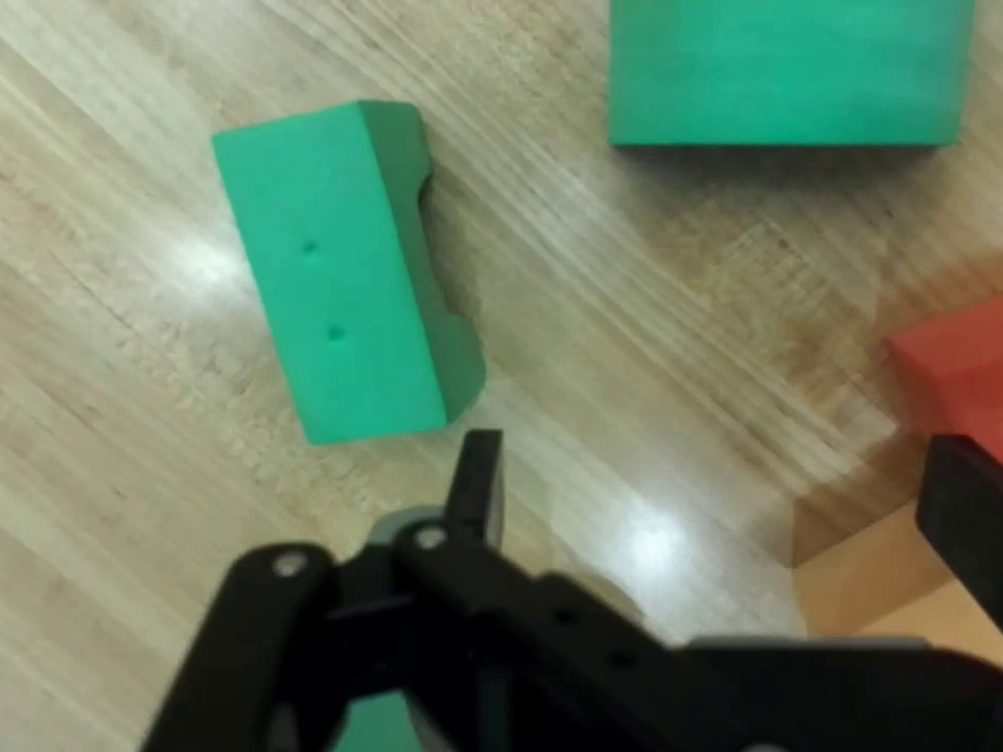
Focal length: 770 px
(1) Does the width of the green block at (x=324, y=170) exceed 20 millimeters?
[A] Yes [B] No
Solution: [A] Yes
